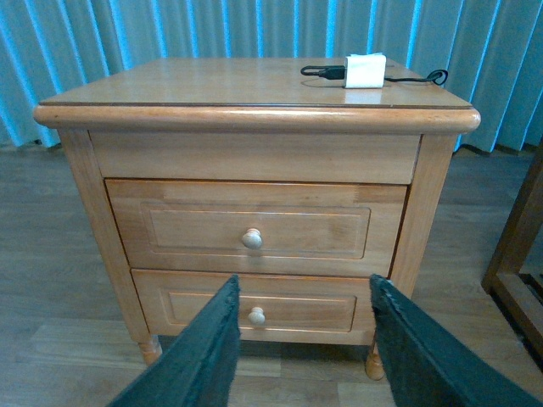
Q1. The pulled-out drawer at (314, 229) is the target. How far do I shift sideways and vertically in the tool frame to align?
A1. 4.4 cm right, 16.9 cm down.

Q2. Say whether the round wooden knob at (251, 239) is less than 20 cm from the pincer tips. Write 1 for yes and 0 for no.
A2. 0

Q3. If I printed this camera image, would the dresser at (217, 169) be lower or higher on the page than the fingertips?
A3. Higher.

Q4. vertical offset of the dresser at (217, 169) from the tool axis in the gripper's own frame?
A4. 8.9 cm down.

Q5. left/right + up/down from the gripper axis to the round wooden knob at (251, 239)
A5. 3.5 cm left, 17.6 cm down.

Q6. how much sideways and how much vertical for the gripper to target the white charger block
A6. 10.1 cm right, 1.1 cm up.

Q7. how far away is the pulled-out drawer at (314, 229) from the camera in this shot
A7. 42.9 cm.

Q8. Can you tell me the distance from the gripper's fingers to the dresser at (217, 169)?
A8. 30.9 cm.

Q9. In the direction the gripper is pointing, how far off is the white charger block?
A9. 35.3 cm.

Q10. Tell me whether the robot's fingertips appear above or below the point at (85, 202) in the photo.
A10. Below.

